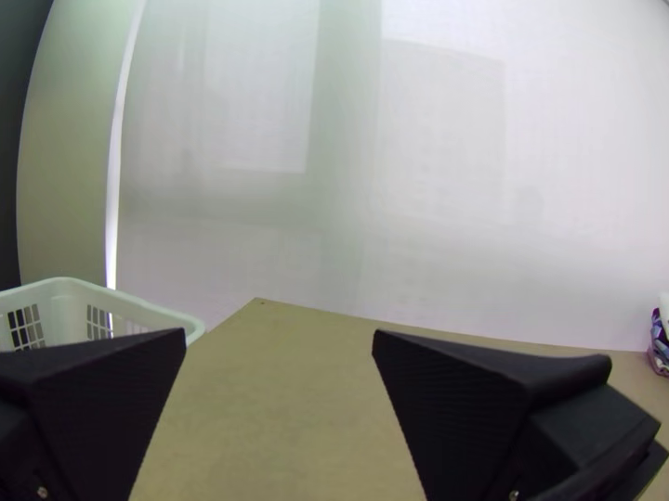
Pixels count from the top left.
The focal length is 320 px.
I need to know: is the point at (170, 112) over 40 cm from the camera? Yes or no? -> yes
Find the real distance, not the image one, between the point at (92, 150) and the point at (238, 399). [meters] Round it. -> approx. 0.75 m
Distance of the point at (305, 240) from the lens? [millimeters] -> approx. 616 mm
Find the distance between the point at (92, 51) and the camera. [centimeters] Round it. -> approx. 57 cm
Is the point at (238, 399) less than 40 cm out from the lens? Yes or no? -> yes
